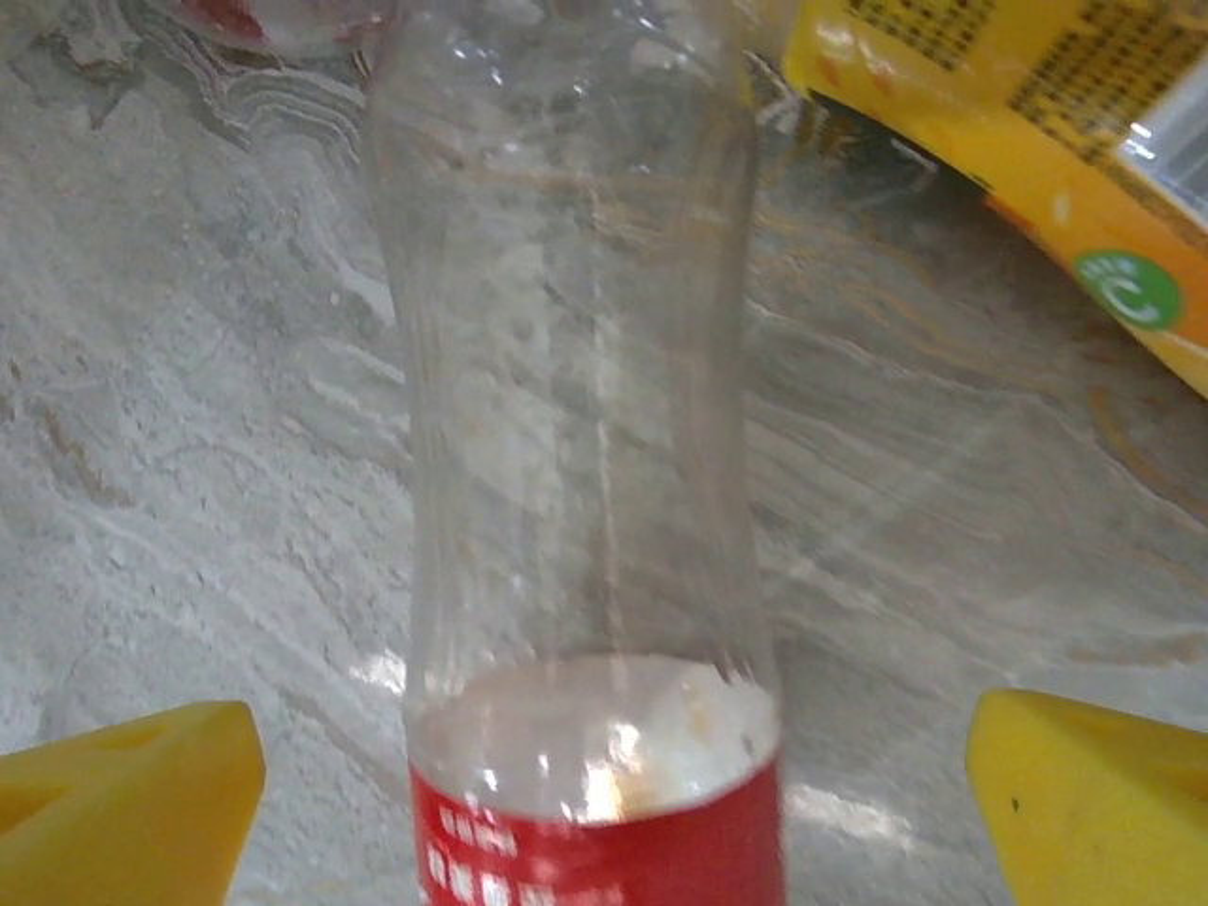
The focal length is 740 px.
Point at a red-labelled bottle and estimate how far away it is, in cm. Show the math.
Pixel: (559, 146)
Endpoints: (414, 461), (743, 446)
Size in pixels = sqrt((743 - 414)**2 + (461 - 446)**2) = 329 px
True size ~ 7.1 cm
Depth = focal length * true size / size in pixels = 740 * 7.1 / 329 = 16.0 cm
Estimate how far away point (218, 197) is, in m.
0.166
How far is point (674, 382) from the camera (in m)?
0.150
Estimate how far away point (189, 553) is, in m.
0.174
